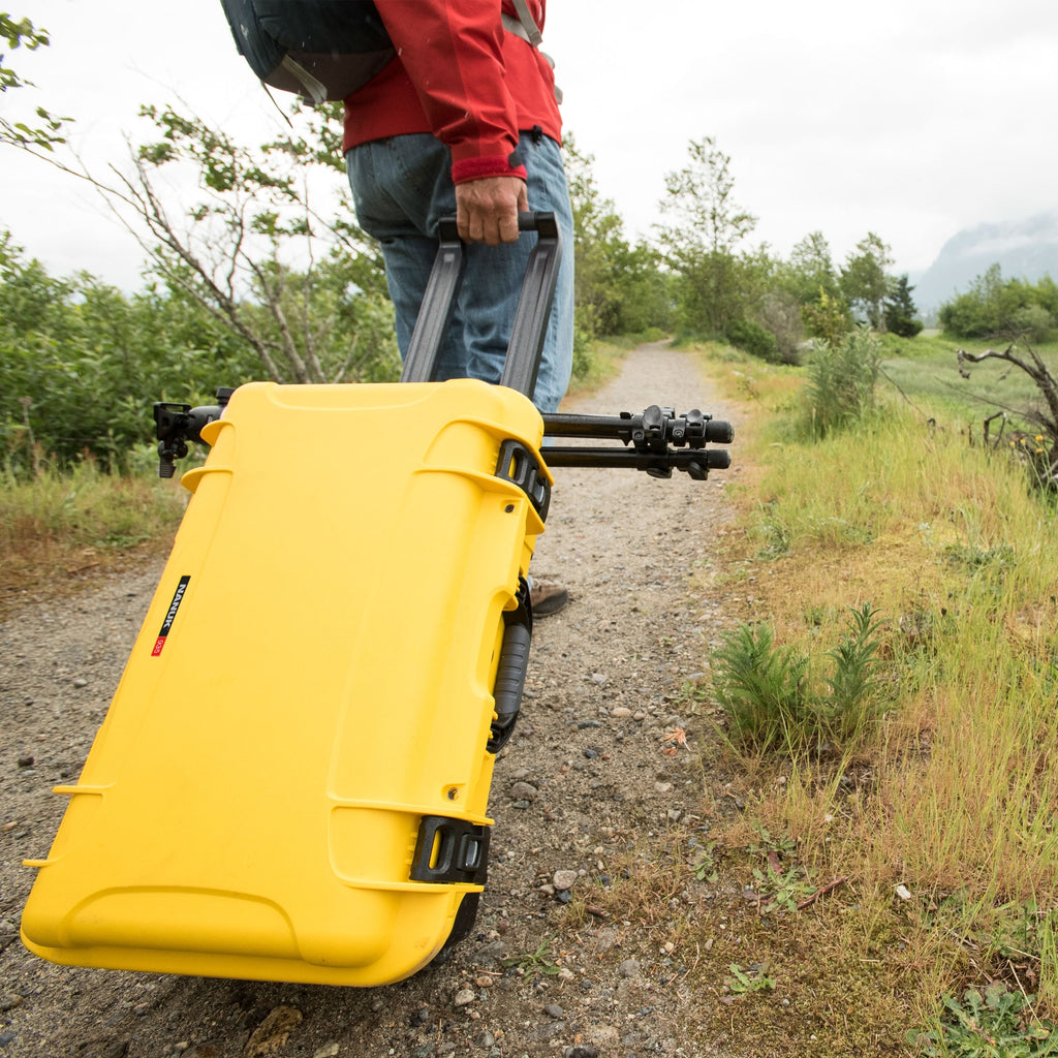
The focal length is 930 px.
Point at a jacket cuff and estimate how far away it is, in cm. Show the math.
Pixel: (486, 168)
Endpoints: (452, 169), (525, 167)
Apparent size = √((525 − 452)² + (169 − 167)²) = 73 px
True size ≈ 10.0 cm
Depth = focal length × true size ÷ apparent size = 930 × 10.0 ÷ 73 = 127.4 cm
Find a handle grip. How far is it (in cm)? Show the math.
Pixel: (524, 314)
Endpoints: (401, 380), (560, 245)
Apparent size = √((560 − 401)² + (380 − 245)²) = 209 px
True size ≈ 30.2 cm
Depth = focal length × true size ÷ apparent size = 930 × 30.2 ÷ 209 = 134.4 cm
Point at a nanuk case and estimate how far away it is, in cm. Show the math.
Pixel: (313, 691)
Endpoints: (186, 971), (540, 215)
Apparent size = √((540 − 186)² + (971 − 215)²) = 835 px
True size ≈ 88.5 cm
Depth = focal length × true size ÷ apparent size = 930 × 88.5 ÷ 835 = 98.6 cm
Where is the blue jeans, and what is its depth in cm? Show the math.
Pixel: (490, 271)
Endpoints: (378, 139), (564, 392)
Apparent size = √((564 − 378)² + (392 − 139)²) = 314 px
True size ≈ 49.6 cm
Depth = focal length × true size ÷ apparent size = 930 × 49.6 ÷ 314 = 146.9 cm
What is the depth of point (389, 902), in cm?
90.7
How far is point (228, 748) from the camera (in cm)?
96.3
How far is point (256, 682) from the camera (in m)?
0.991
